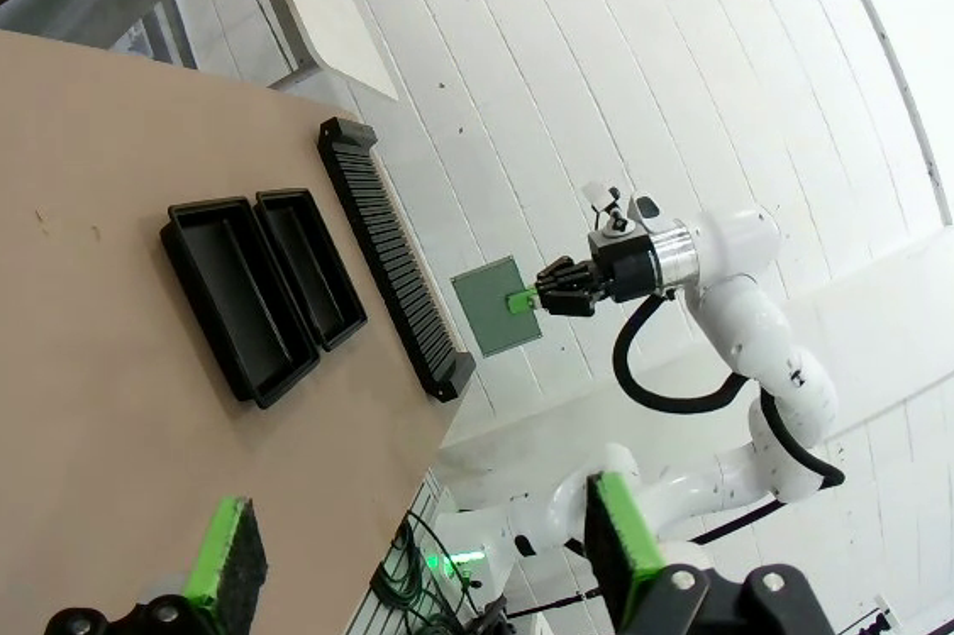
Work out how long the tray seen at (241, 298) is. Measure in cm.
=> Somewhere around 18.8 centimetres.
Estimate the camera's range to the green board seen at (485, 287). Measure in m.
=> Depth: 0.717 metres.
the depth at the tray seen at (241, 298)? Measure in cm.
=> Roughly 57.3 centimetres.
